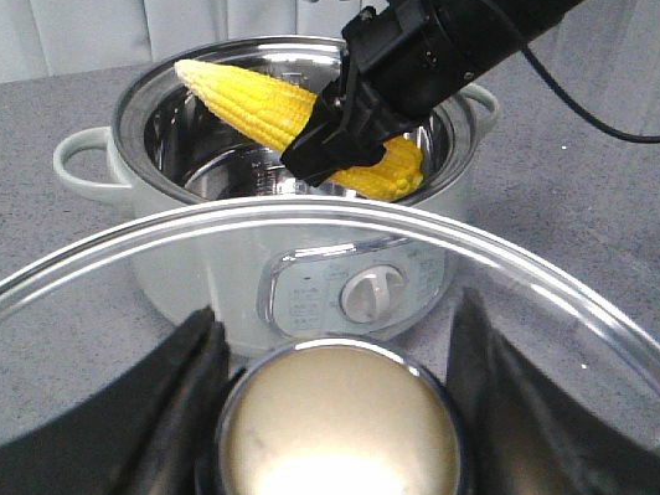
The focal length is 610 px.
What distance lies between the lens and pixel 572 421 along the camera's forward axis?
81mm

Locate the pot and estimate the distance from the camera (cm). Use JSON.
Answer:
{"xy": [189, 261], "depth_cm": 34.6}

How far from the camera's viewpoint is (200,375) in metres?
0.099

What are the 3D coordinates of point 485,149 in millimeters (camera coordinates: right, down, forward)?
(162, -102, 626)

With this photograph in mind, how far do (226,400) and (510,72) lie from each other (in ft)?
2.479

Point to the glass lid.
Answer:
(581,300)

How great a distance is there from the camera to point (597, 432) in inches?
3.10

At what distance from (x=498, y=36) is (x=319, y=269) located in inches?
5.93

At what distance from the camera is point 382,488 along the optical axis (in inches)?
3.42

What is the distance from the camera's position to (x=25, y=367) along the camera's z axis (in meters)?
0.404

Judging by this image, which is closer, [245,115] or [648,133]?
[245,115]

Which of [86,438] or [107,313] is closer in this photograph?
[86,438]

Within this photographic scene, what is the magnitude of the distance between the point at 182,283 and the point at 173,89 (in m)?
0.152

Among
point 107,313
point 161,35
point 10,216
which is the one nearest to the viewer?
point 107,313

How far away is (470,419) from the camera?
0.101m

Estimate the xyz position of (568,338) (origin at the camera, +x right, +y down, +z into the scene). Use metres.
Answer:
(0.162, 0.061, 0.412)

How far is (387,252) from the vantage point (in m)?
0.335

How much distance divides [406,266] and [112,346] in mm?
209

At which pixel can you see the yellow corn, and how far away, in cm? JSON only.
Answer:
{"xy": [257, 104], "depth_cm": 37.0}

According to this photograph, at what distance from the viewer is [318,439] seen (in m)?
0.092
